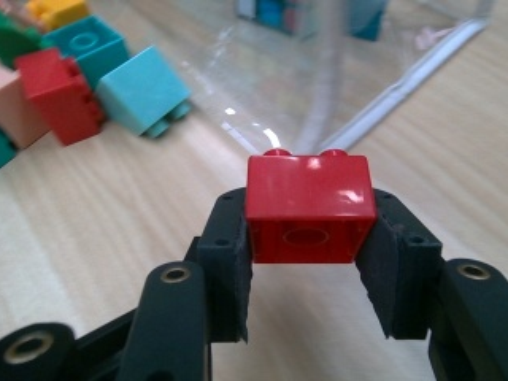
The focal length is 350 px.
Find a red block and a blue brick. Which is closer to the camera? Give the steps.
Red block: at (310, 194), depth ≈ 8.6 cm
Blue brick: at (86, 40), depth ≈ 18.7 cm
Compare the depths: 8.6 < 18.7
Closer to the camera: red block
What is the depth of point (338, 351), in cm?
12.3
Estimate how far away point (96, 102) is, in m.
0.18
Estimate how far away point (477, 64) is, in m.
0.22
